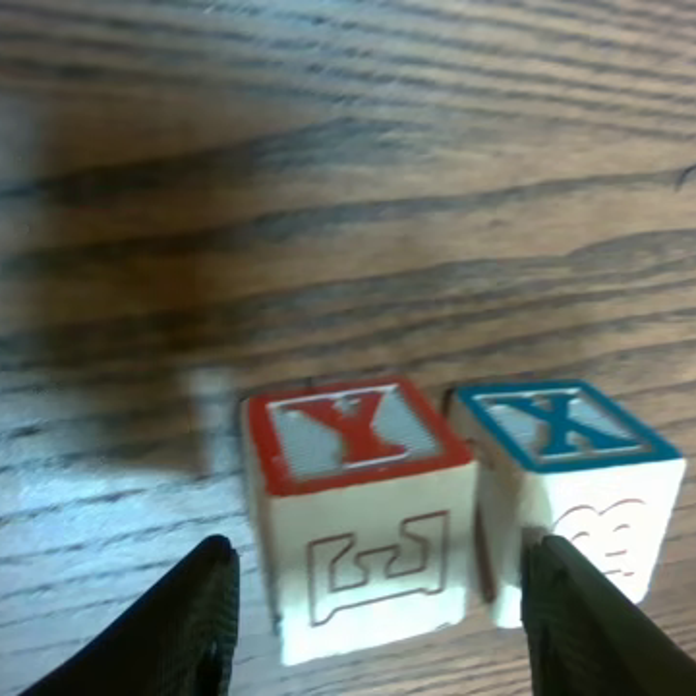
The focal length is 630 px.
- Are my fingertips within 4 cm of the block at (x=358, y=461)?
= yep
